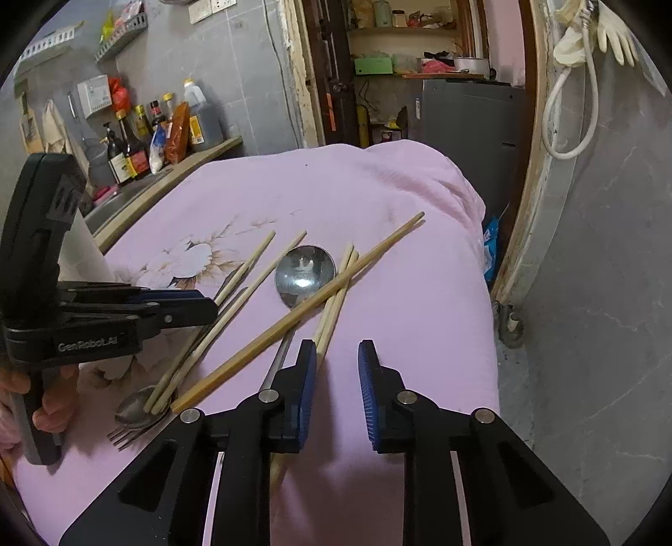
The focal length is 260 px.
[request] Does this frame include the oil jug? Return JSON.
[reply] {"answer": true}
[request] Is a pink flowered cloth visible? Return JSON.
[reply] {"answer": true}
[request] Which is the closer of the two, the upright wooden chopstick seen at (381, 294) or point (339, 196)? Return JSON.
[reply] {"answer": null}
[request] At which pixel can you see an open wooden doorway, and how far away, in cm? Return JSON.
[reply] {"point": [318, 84], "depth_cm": 61.6}
